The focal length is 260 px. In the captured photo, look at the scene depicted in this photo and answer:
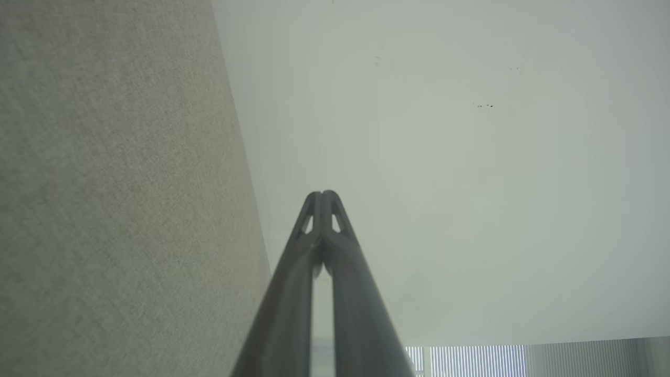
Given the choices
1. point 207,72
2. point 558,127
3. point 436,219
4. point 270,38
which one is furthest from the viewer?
point 436,219

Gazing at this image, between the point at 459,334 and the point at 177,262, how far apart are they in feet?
3.58

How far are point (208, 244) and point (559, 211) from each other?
2.927 feet

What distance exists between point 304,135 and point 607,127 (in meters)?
0.73

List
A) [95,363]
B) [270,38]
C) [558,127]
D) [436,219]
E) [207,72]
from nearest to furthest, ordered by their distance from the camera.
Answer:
[95,363], [207,72], [270,38], [558,127], [436,219]

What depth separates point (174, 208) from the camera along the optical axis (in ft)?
0.68

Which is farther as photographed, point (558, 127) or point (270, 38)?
point (558, 127)

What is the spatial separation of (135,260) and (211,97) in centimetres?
17.7

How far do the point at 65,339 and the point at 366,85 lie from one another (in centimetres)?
55.9

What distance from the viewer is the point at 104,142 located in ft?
0.47

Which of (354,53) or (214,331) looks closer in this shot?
(214,331)

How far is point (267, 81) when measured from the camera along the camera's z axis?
1.774ft

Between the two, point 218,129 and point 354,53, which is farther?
point 354,53

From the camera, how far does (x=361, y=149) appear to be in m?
0.63

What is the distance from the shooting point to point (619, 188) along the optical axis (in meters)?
0.67

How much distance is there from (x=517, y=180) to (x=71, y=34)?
848mm

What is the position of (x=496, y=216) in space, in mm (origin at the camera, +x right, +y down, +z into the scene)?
(476, 83, 753)

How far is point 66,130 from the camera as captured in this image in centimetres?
12.3

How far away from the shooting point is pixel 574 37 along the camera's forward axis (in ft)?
1.61

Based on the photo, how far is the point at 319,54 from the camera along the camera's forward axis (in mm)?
512

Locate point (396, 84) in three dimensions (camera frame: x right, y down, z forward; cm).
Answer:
(13.2, -22.4, 54.6)

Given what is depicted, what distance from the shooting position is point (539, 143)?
0.62m

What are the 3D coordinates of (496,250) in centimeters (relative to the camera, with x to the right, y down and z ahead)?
(51.4, 19.6, 81.3)
